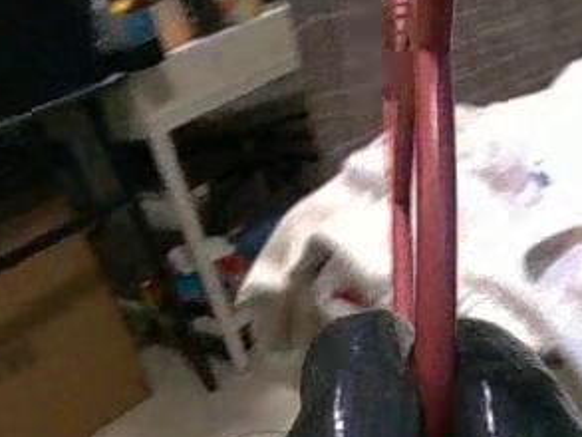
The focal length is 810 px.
nearer of point (527, 370) and point (531, 328): point (527, 370)
camera-to-point (428, 388) distance: 2.9 inches
sensor-to-point (491, 374) distance: 2.8 inches
depth at point (434, 98): 3.2 inches
viewer distance to point (479, 326): 3.2 inches
